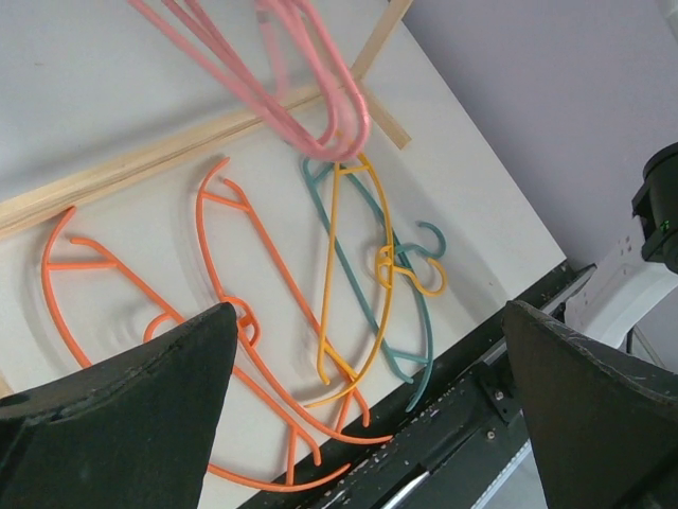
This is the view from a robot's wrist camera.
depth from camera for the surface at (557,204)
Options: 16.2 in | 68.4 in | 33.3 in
33.3 in

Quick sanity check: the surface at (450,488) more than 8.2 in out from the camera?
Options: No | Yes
Yes

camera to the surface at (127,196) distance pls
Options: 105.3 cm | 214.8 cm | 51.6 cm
51.6 cm

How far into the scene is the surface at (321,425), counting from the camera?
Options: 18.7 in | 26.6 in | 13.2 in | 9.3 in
18.7 in

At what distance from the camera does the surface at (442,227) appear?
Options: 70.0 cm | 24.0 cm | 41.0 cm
70.0 cm

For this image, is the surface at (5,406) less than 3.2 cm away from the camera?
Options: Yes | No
No

